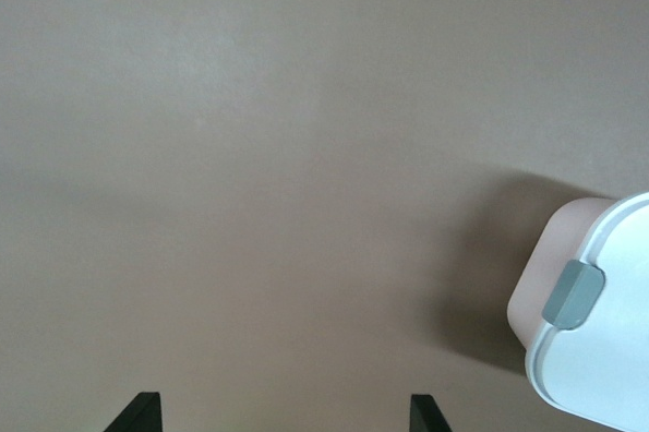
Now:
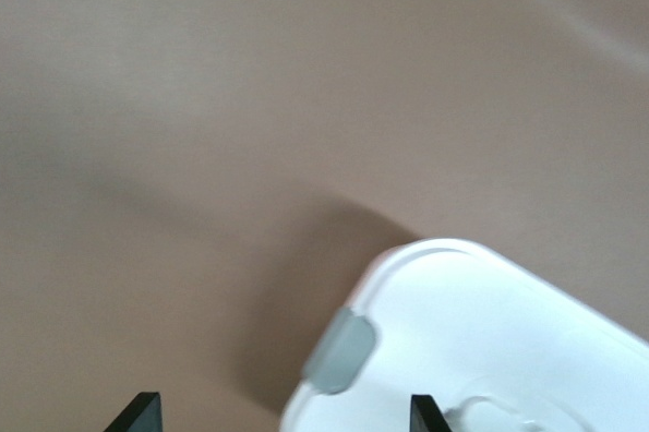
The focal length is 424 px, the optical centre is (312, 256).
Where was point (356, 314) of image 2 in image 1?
[585, 264]
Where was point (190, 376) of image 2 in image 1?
[400, 341]
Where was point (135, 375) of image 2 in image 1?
[355, 348]
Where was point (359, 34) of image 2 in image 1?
[512, 27]
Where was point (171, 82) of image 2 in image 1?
[356, 104]
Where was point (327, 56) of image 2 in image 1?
[486, 52]
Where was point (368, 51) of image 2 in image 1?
[521, 40]
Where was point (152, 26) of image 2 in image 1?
[334, 62]
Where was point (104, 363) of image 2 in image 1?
[329, 343]
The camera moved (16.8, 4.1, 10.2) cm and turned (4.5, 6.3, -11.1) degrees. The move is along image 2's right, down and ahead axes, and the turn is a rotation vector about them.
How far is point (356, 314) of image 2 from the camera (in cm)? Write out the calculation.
Match in image 1: (585, 264)
Lens distortion: small
Corrected for the turn = (585, 264) rotated by (-4.5, -6.3, 11.1) degrees = (516, 341)
Disparity in x = 516 − 356 = 160 px
Pixels from centre = 516 − 312 = 204 px
Depth = (focal length × move right − pixels from centre × move ahead) ÷ disparity = (424 × 16.8 − 204 × 10.2) ÷ 160 = (7123.2 − 2080.8) ÷ 160 = 5042.4 ÷ 160 = 31.5 cm
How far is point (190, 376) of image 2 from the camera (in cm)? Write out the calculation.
Match in image 1: (400, 341)
Lens distortion: small
Corrected for the turn = (400, 341) rotated by (-4.5, -6.3, 11.1) degrees = (333, 386)
Disparity in x = 333 − 190 = 143 px
Pixels from centre = 333 − 312 = 21 px
Depth = (focal length × move right − pixels from centre × move ahead) ÷ disparity = (424 × 16.8 − 21 × 10.2) ÷ 143 = (7123.2 − 214.2) ÷ 143 = 6909 ÷ 143 = 48.3 cm
